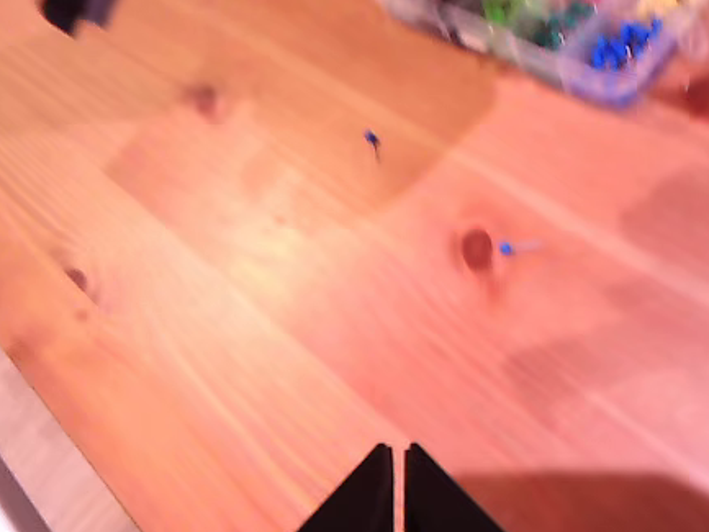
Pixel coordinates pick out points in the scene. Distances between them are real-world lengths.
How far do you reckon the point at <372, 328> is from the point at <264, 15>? 0.174 metres
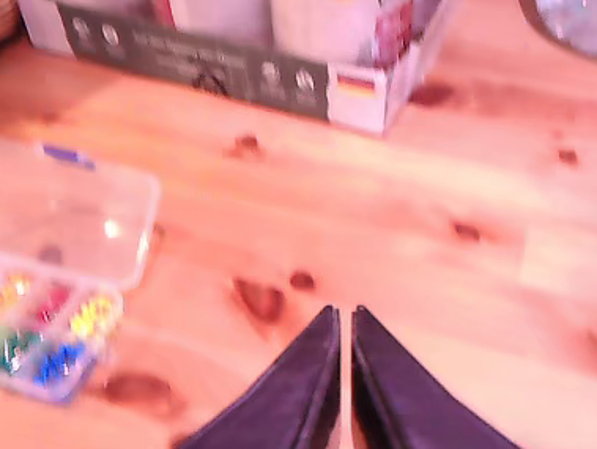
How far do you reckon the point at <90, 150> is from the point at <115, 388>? 0.191 metres
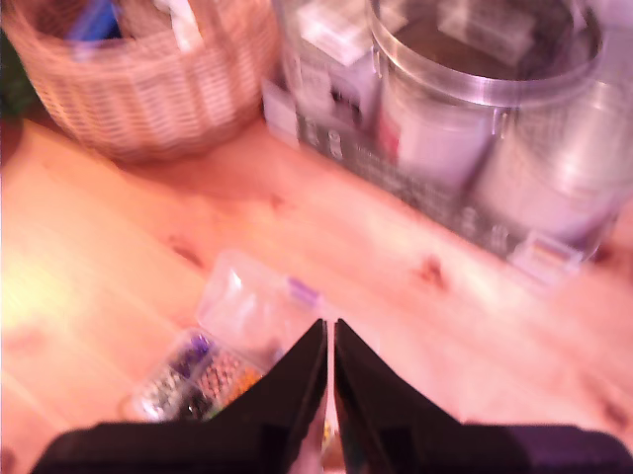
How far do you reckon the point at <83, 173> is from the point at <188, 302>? 0.173 metres
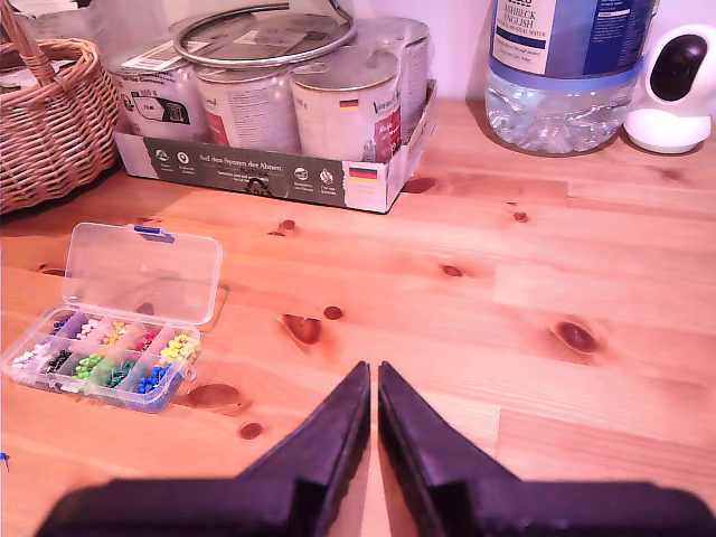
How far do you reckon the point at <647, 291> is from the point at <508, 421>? 0.165 metres
